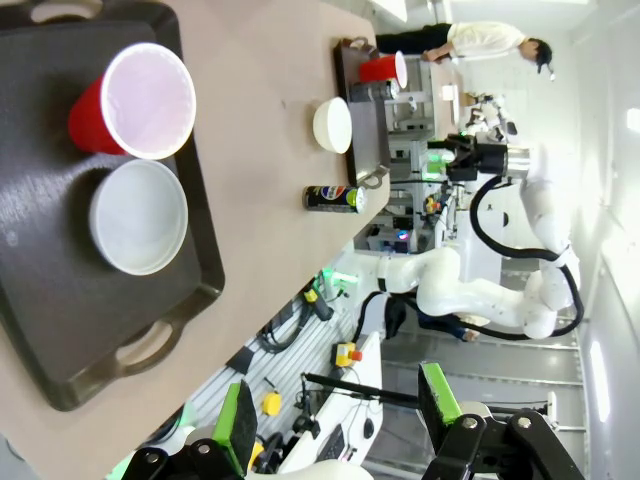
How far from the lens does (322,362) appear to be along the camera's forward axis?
1.26m

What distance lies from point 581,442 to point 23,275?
4289 millimetres

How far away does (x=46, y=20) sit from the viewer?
0.23 meters

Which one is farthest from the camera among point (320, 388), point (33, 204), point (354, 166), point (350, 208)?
point (320, 388)

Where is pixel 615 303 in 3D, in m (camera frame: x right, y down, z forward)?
(3.148, 0.578, 2.797)

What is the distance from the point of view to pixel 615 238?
292.1 centimetres

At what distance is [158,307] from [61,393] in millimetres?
169

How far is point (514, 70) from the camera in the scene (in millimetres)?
3993

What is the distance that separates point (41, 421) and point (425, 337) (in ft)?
14.12

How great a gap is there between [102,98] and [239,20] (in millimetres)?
376

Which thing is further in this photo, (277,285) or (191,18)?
(277,285)

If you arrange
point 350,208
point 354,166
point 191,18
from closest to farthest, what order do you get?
point 191,18 < point 350,208 < point 354,166

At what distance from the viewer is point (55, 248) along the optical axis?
0.30 meters

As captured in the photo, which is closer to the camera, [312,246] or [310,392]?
[312,246]

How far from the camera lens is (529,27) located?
3542 millimetres

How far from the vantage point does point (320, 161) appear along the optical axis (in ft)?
2.53

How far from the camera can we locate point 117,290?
1.226 feet

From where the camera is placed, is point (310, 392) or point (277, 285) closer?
point (277, 285)

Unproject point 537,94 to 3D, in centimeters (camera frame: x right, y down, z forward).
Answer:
(307.0, -209.1, 397.7)

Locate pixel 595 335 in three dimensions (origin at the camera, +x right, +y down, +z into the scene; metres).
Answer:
(3.222, 0.997, 3.153)

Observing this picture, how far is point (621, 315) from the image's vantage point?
103.22 inches

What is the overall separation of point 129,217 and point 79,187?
6.6 centimetres

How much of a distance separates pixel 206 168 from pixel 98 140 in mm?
235
